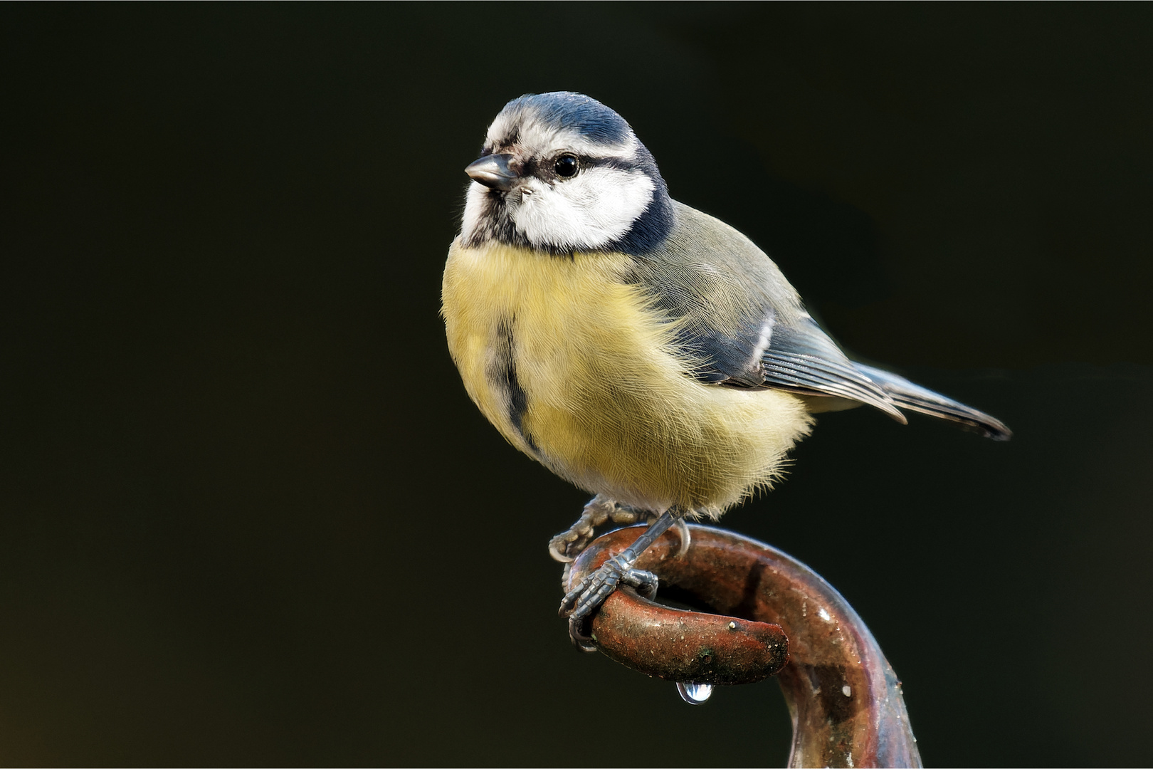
<question>From where this photo was taken, how far away is the blue tit bird in cm?</question>
<answer>21.9</answer>
<question>From where this photo was taken, how far away is the point at (732, 318) in cm?</question>
<answer>23.7</answer>
<question>From where this photo was taken, how far away is the point at (688, 302) in cm?</question>
<answer>22.9</answer>
<question>From where this photo was taken, how far away is the point at (650, 629) in cm?</question>
<answer>17.7</answer>
<question>From where this photo was taken, how far away is the point at (558, 189) in cm?</question>
<answer>21.1</answer>
